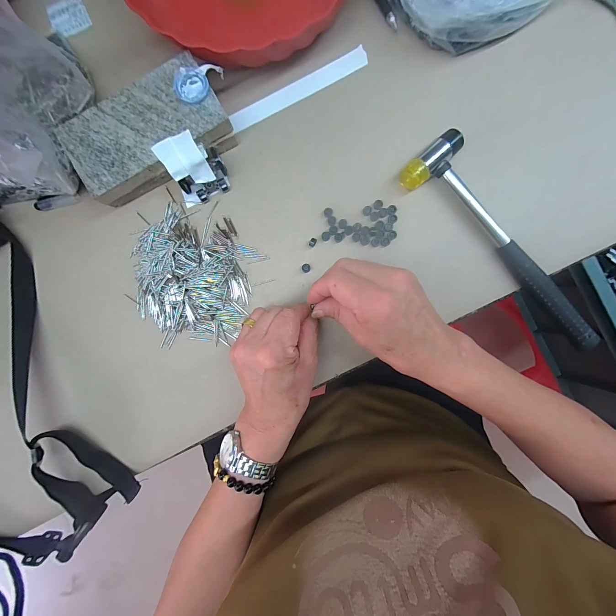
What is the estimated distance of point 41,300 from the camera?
0.302 meters

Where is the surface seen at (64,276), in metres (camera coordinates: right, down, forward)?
(-0.265, -0.034, 0.307)

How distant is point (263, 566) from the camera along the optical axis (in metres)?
0.185

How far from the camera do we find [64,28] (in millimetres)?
305

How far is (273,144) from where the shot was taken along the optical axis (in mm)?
300

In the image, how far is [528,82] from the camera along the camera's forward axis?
0.959ft

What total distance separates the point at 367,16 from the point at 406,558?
1.545 feet

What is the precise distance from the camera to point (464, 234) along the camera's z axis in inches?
11.60

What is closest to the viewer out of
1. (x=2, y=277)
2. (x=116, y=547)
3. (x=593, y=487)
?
(x=593, y=487)

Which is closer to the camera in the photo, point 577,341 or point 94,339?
point 577,341

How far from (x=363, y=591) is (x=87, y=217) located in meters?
0.406

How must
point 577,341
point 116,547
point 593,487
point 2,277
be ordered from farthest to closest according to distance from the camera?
point 116,547 > point 2,277 > point 577,341 > point 593,487

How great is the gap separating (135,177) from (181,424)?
0.821 feet

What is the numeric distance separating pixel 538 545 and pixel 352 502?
0.356 feet

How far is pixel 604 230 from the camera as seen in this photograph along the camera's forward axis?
0.285 m

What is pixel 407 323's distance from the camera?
0.204m

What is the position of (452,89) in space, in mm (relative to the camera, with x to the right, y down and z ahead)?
(150, -227, 292)

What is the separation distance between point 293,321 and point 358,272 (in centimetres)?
6.8

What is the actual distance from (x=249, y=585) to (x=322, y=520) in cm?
5.9

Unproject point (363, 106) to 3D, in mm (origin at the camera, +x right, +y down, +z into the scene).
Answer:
(58, -212, 296)

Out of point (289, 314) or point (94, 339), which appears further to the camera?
point (94, 339)

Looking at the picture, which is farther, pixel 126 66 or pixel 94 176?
pixel 126 66

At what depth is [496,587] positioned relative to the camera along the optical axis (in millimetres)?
143
